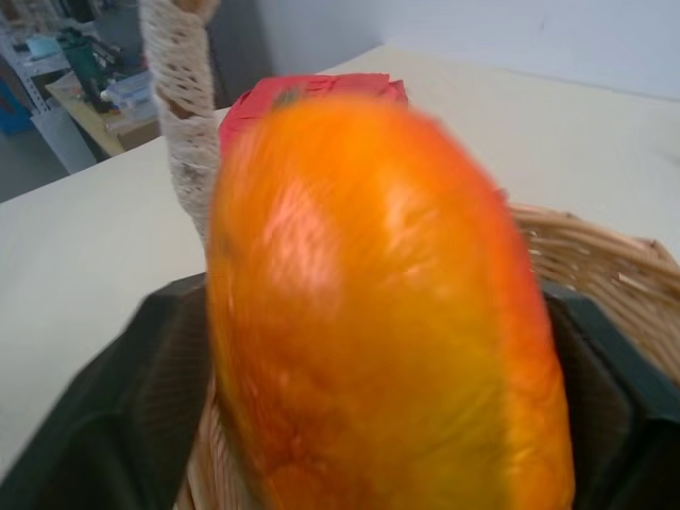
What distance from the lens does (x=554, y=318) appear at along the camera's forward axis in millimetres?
73

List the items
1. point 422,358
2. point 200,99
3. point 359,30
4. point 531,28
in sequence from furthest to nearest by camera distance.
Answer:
point 359,30 > point 531,28 > point 200,99 > point 422,358

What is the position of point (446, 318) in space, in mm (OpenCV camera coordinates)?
(16, 9, 58)

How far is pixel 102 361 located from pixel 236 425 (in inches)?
0.93

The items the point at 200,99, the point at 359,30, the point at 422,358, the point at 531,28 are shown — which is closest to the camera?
the point at 422,358

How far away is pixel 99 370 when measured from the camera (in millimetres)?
61

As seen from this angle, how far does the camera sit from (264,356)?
6.2 cm

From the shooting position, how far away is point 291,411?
0.201ft

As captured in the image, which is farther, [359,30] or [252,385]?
[359,30]

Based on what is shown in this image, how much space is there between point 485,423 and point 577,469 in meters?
0.023

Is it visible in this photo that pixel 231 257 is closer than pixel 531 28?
Yes

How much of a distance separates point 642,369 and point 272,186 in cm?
6.1

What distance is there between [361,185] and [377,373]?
2.6 cm

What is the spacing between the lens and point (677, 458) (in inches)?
2.15

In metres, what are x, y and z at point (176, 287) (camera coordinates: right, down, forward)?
(-0.029, 0.006, 0.078)

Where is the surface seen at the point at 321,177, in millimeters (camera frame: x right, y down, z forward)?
(-2, -11, 61)

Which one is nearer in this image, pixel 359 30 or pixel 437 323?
pixel 437 323

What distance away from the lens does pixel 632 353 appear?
0.064 meters

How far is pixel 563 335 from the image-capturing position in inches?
2.79

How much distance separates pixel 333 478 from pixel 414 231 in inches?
1.48

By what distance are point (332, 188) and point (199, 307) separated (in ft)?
0.117

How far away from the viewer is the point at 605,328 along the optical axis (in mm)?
68

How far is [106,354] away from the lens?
63 millimetres
